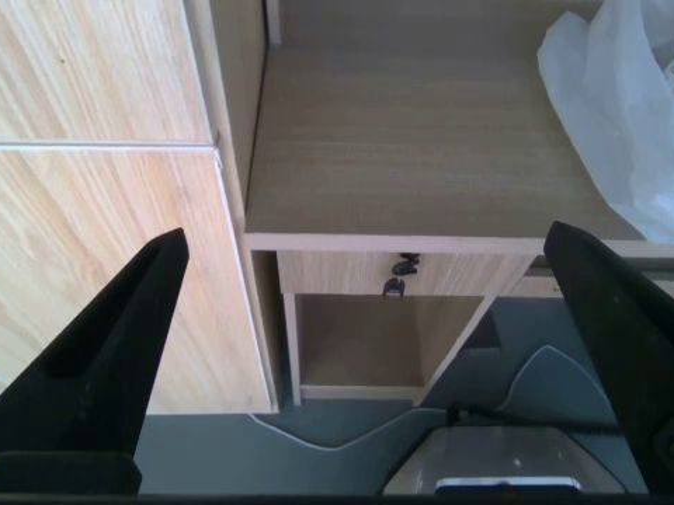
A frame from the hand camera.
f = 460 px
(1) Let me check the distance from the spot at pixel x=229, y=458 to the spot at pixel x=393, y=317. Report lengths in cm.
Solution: roughly 48.0 centimetres
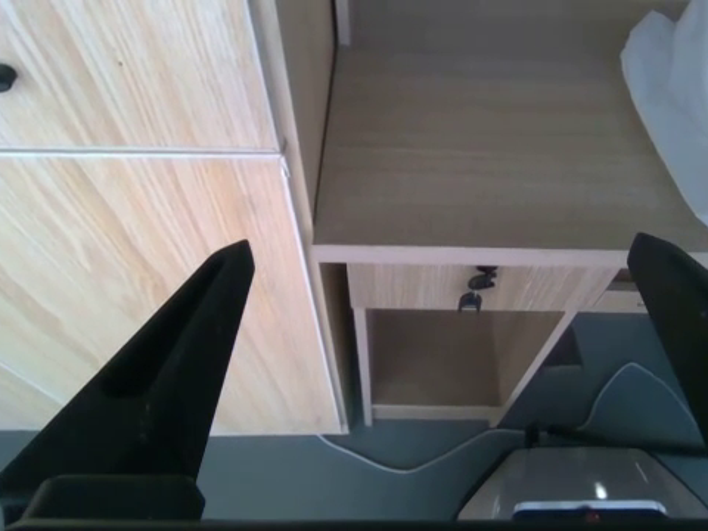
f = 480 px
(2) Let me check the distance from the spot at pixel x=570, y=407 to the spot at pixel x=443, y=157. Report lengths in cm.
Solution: roughly 81.4 centimetres
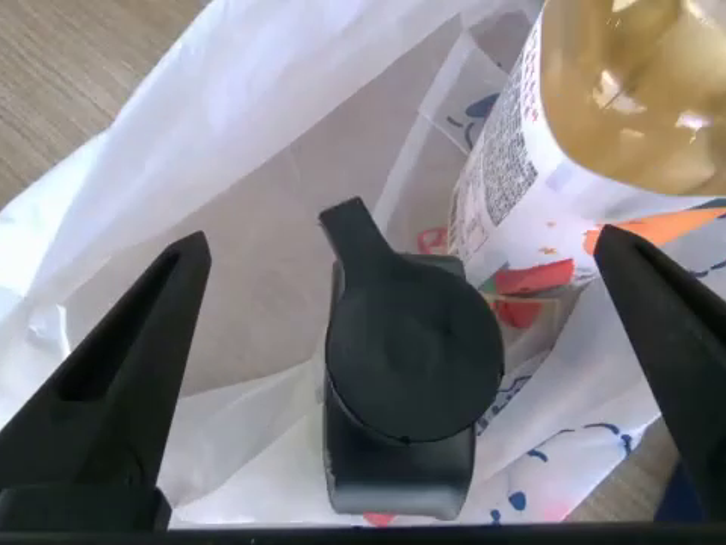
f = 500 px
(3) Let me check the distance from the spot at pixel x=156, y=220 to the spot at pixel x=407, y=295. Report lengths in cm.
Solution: roughly 10.9 centimetres
